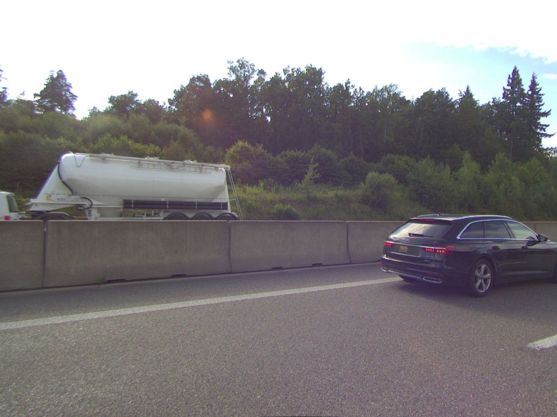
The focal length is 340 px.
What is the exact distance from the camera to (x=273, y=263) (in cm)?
850

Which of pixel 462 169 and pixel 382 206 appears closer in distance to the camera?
pixel 382 206

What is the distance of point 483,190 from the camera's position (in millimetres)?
49974

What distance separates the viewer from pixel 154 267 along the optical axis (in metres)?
7.30

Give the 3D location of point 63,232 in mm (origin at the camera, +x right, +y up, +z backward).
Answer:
(-3979, -426, -6665)

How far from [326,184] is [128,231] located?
38.6 meters

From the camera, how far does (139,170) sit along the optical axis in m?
17.0

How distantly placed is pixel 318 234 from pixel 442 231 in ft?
12.9

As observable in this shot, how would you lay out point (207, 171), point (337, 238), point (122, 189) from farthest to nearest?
point (207, 171) → point (122, 189) → point (337, 238)

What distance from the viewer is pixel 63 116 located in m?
56.3

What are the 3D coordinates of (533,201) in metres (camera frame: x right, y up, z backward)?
(42.62, 1.18, -54.35)

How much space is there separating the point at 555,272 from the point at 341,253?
4.95m

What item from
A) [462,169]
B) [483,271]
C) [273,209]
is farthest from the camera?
[462,169]

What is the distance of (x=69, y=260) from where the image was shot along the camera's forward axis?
22.1 feet

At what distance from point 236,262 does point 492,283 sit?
18.3 ft

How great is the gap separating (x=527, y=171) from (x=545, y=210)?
1121 centimetres

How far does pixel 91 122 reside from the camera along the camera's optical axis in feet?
167

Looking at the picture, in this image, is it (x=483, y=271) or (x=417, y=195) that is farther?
(x=417, y=195)

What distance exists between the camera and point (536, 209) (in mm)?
56487

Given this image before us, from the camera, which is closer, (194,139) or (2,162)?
(2,162)

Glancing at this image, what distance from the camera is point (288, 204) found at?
3234cm

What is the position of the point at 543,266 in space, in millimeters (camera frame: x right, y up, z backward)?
(5785, -1206, -7083)

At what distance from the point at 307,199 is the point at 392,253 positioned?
3001cm
